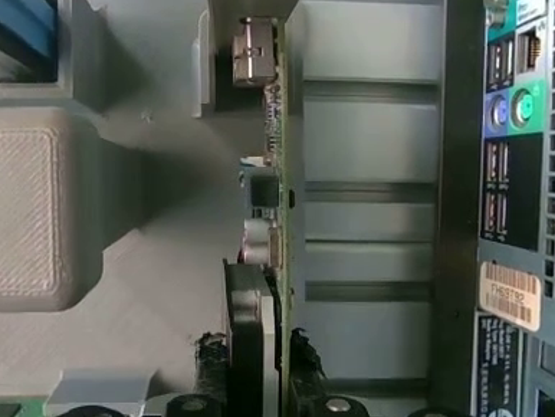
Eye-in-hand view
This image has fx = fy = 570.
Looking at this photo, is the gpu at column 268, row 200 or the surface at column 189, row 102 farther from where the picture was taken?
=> surface at column 189, row 102
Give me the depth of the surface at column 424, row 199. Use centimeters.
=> 23.3
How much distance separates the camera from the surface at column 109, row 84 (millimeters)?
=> 213
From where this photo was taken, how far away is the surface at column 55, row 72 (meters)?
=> 0.175
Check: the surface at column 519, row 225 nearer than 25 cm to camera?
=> yes
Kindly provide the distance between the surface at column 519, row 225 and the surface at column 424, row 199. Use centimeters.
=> 4.6
